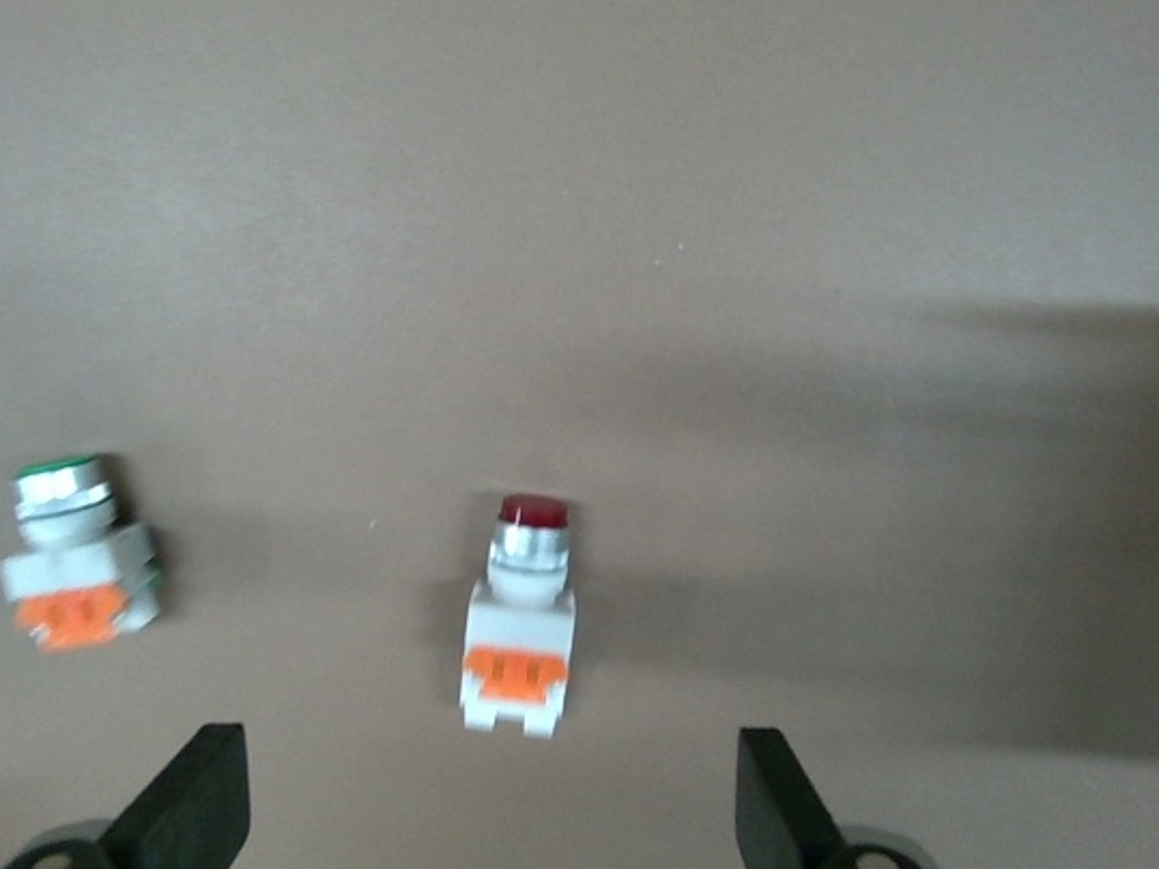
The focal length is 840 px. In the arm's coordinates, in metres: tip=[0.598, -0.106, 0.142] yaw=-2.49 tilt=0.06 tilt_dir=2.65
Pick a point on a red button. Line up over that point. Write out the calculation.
Red button: at (521, 622)
Where the gripper would land: (505, 589)
Error right in the picture ≈ 0.005 m
Error up in the picture ≈ -0.011 m
Picture right, in the arm's axes = (cos(yaw), sin(yaw)) = (cos(-2.49), sin(-2.49)) = (-0.795, -0.606)
Picture up, in the arm's axes = (-sin(yaw), cos(yaw)) = (0.606, -0.795)
Move = error right · picture right + error up · picture up = 0.005 · (-0.795, -0.606) + (-0.011) · (0.606, -0.795) = (-0.011, 0.006) m
New position = tip + move = (0.598, -0.106) + (-0.011, 0.006) = (0.587, -0.100) m
Length of the move = √((-0.011)² + 0.006²) = 0.013 m
Already lined up (within 0.02 m)? 0.013 < 0.02, so yes
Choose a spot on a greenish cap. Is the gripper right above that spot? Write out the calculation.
Greenish cap: at (59, 465)
Where the gripper would land: (505, 589)
Error right in the picture ≈ -0.152 m
Error up in the picture ≈ 0.044 m
Picture right, in the arm's axes = (cos(yaw), sin(yaw)) = (cos(-2.49), sin(-2.49)) = (-0.795, -0.606)
Picture up, in the arm's axes = (-sin(yaw), cos(yaw)) = (0.606, -0.795)
Move = error right · picture right + error up · picture up = -0.152 · (-0.795, -0.606) + 0.044 · (0.606, -0.795) = (0.148, 0.057) m
New position = tip + move = (0.598, -0.106) + (0.148, 0.057) = (0.746, -0.049) m
Length of the move = √(0.148² + 0.057²) = 0.159 m
Lined up (within 0.02 m)? 0.159 ≥ 0.02, so no
